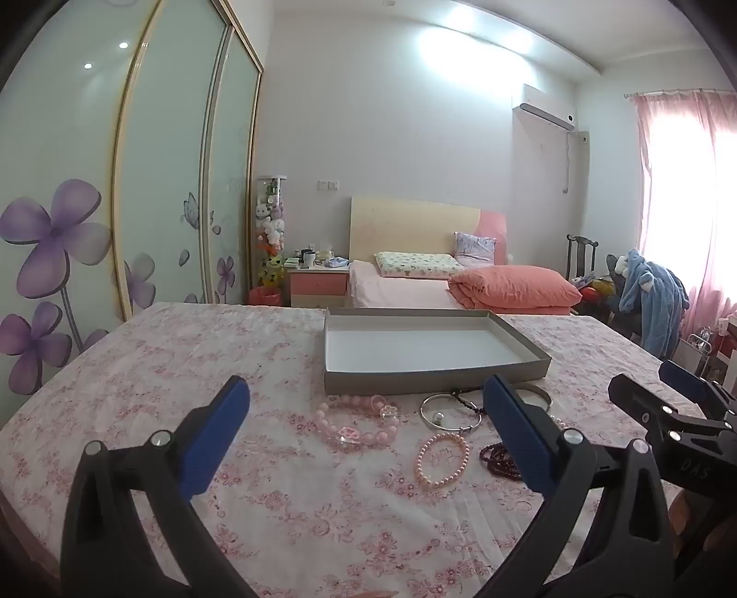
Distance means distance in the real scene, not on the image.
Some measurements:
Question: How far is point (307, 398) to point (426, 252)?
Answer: 2.26 meters.

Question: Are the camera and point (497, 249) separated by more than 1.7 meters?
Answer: Yes.

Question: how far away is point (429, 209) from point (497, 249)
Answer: 0.76 meters.

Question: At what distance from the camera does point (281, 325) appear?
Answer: 0.49 meters.

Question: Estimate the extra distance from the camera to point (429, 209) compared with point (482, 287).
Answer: 1.00 meters.

